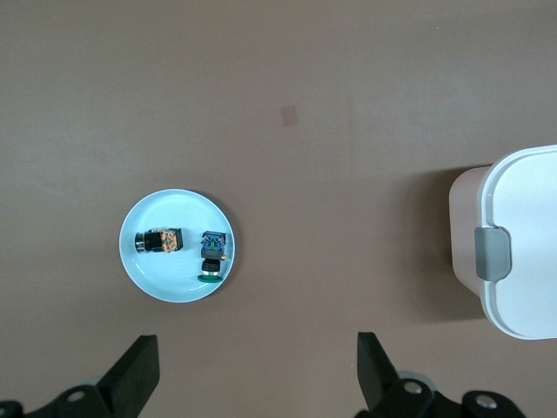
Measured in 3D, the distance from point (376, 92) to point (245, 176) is 0.24 meters.
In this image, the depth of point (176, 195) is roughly 0.54 meters.
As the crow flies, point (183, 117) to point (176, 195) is 0.12 meters.
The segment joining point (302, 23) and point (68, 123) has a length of 0.40 meters.
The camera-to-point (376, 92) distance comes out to 0.52 meters.
